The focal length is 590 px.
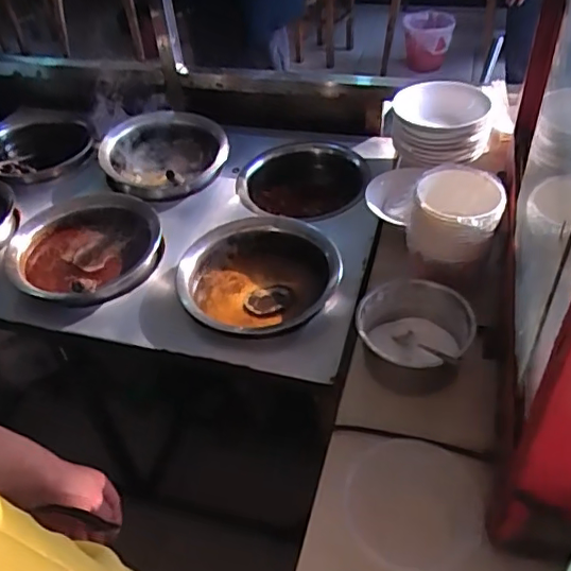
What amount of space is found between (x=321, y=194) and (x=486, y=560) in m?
0.838

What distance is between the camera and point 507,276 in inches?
33.39

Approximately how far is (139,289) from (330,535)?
0.548 meters

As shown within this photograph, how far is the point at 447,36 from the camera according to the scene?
2287 mm

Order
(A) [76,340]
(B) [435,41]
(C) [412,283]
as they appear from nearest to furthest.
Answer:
(C) [412,283]
(A) [76,340]
(B) [435,41]

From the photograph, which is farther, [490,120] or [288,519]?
[288,519]

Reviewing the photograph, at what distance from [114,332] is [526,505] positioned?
65.3 centimetres

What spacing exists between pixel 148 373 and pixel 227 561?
561 mm

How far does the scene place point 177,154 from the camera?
137.0 centimetres

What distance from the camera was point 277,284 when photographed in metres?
1.029

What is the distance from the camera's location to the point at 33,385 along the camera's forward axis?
1.336 metres

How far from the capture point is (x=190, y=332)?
0.942m

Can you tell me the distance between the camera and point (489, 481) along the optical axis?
716 millimetres

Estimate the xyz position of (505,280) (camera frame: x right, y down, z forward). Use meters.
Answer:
(0.315, -0.007, 0.846)

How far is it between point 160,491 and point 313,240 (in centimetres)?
73.3

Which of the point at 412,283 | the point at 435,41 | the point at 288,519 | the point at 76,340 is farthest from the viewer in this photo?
the point at 435,41

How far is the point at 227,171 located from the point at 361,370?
25.06 inches

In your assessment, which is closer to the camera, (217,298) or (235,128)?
(217,298)

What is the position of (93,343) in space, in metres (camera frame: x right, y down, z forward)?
(-0.318, 0.096, 0.983)

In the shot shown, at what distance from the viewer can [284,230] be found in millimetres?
1067

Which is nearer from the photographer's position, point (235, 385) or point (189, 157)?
point (235, 385)

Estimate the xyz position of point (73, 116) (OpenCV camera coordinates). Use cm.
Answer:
(-54.7, -43.8, 153.1)

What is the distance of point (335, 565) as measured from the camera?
0.637 m
